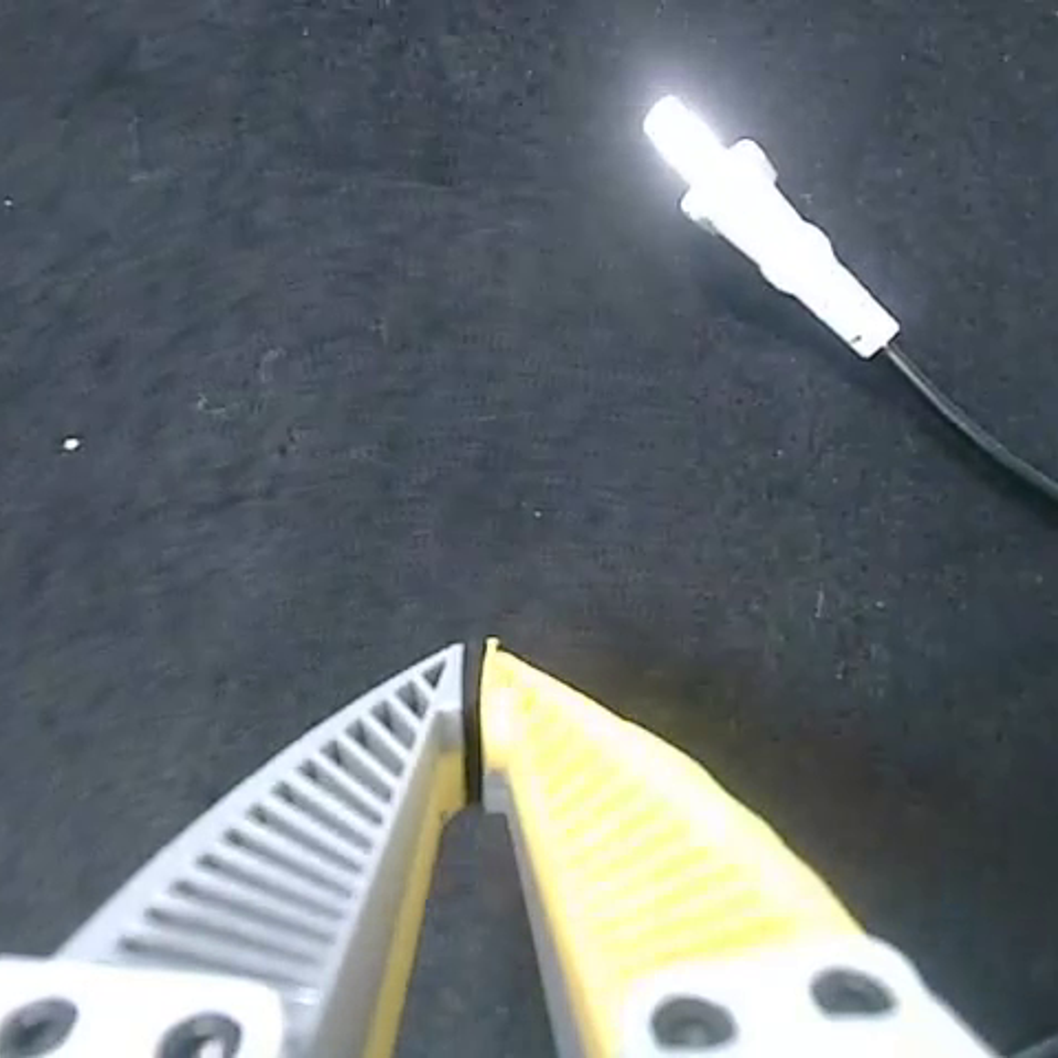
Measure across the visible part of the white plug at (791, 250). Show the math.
Real size ≈ 5.3 cm
Edges: (650, 109), (884, 343)
Apparent size = √((884 − 650)² + (343 − 109)²) = 331 px
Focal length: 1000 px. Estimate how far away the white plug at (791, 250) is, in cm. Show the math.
Depth = focal length × real size ÷ apparent size = 1000 × 5.3 ÷ 331 = 16.0 cm
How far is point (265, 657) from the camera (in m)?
0.16
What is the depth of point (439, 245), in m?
0.18
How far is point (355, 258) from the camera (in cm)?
17.7
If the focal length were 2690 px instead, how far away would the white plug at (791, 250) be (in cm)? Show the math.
Depth = focal length × real size ÷ apparent size = 2690 × 5.3 ÷ 331 = 43.1 cm
